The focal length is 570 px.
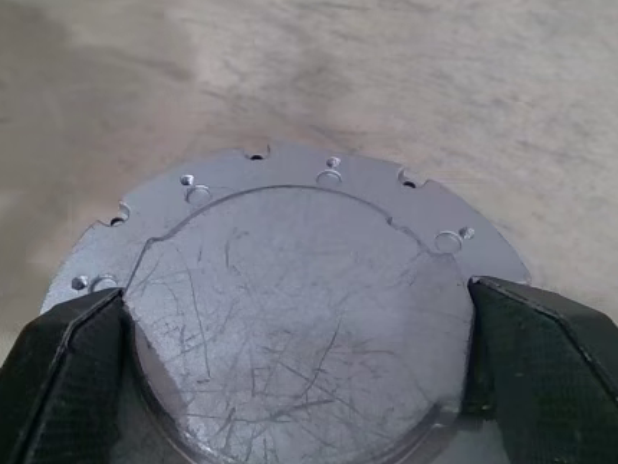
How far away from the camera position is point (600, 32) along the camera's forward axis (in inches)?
9.00

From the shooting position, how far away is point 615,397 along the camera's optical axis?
0.066 metres

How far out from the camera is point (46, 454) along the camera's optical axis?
59mm

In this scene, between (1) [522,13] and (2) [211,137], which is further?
(1) [522,13]

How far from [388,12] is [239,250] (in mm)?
160

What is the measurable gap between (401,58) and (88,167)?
11.6 cm

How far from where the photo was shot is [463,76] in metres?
0.207

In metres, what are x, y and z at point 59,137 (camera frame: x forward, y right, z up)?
(0.173, -0.078, 0.030)

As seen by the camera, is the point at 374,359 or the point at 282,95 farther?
the point at 282,95

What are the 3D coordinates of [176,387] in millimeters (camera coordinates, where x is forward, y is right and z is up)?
(86, -21, -24)

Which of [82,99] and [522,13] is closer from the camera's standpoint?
[82,99]

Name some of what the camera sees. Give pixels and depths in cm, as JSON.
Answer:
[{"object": "lid", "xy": [299, 351], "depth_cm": 9.1}]

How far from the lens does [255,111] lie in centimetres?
18.8

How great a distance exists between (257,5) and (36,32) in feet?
0.275

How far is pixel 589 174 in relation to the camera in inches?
7.21

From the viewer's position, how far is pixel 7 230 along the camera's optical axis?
15.0cm

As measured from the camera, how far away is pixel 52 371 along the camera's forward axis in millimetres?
66

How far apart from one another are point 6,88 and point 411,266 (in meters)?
0.155
